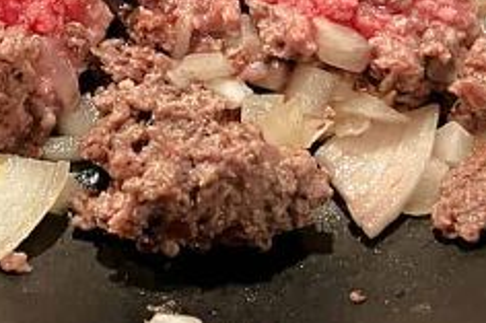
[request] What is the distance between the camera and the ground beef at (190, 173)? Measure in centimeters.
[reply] 36.1 centimetres
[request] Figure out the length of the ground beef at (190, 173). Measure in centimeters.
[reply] 5.1 centimetres
